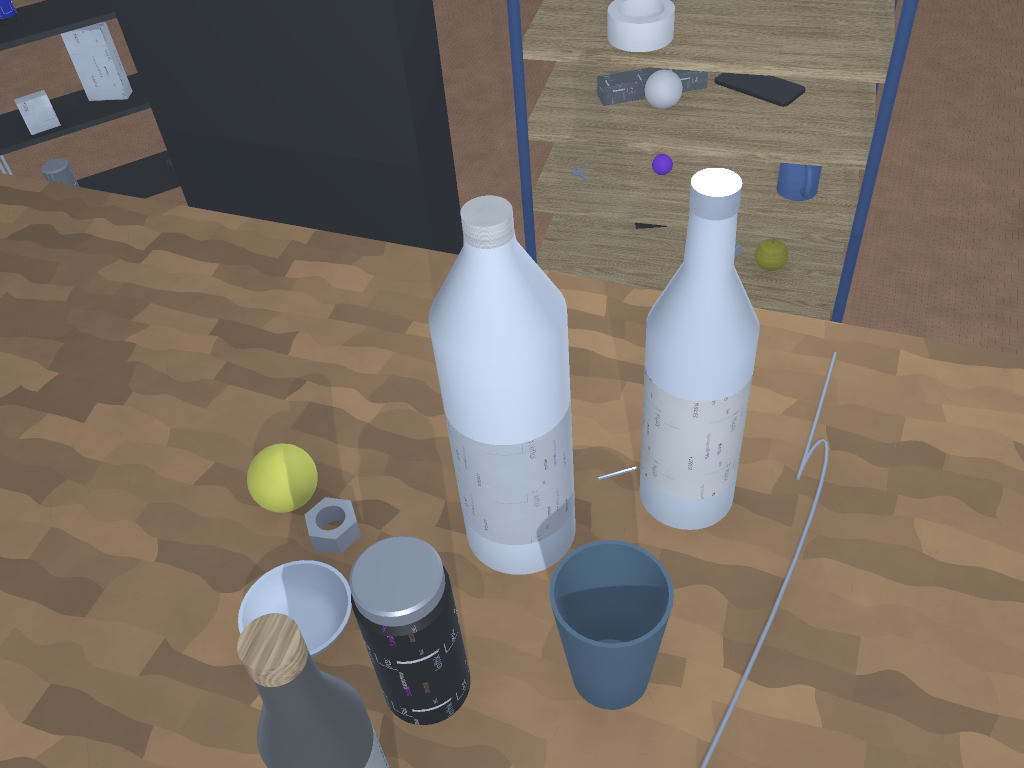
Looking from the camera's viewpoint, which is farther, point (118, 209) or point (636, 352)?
point (118, 209)

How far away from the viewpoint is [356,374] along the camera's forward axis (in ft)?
2.982

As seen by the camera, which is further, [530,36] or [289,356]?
[530,36]

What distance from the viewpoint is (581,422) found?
84.7 cm

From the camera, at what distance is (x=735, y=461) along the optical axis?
28.43 inches

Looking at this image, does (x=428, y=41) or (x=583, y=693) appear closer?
(x=583, y=693)

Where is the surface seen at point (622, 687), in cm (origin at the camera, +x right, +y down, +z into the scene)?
(7.3, 19.9, 62.9)

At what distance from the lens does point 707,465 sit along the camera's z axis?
703mm

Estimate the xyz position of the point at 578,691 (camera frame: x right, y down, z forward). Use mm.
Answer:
(46, 215, 669)

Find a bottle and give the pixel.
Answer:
(304, 703)

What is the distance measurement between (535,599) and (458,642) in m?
0.115

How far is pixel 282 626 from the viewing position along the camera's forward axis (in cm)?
46.1

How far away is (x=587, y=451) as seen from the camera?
0.823 m

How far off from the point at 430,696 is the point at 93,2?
7.104ft

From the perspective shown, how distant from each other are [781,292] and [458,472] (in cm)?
129.0

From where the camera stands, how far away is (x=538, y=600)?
725mm

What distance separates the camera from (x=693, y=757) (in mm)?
635

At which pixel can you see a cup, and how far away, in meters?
(611,611), 0.673 meters

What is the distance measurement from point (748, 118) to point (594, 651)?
1321 millimetres
